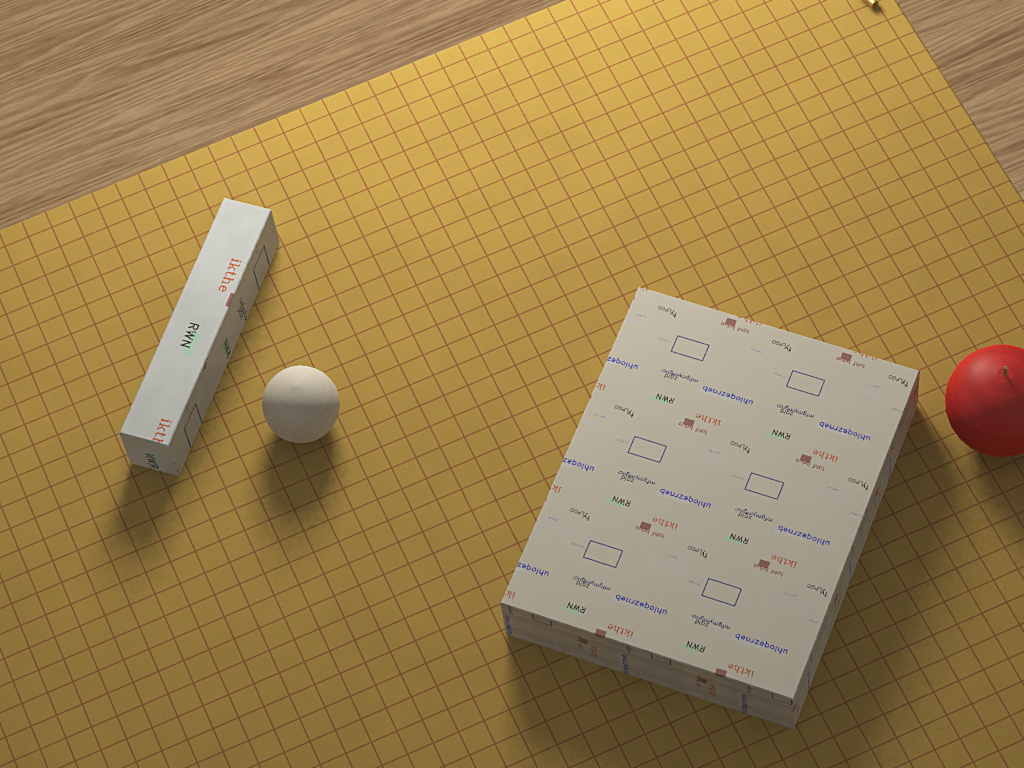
- Where along the depth axis is pixel (661, 701), counting from the camera in meters? Return JSON.
- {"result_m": 2.13}
- So how far is the ball at (300, 404) from pixel (661, 701) in meters? Return JSON.
- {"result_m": 0.32}
- Does pixel (111, 411) fall at a range of less than 4 m from the camera? Return JSON.
- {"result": true}
- the depth at pixel (787, 349) in meters? Return JSON.
- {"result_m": 2.20}
